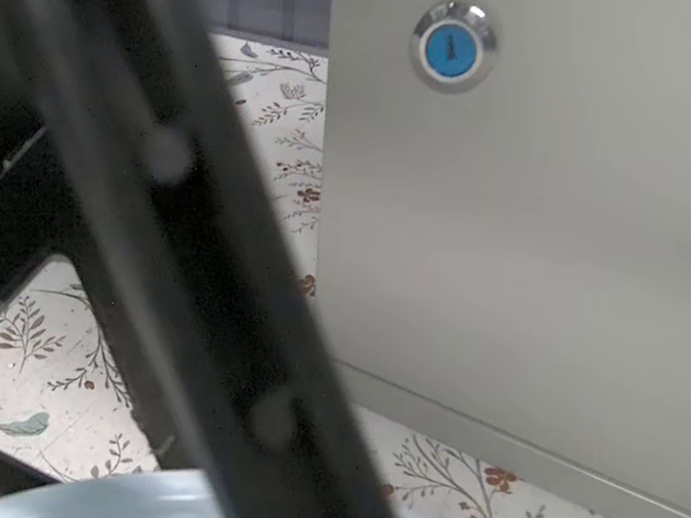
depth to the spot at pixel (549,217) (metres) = 0.265
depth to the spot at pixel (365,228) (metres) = 0.300
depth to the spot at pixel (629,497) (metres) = 0.316
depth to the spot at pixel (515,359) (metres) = 0.305
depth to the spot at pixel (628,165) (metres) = 0.245
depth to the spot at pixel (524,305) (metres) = 0.289
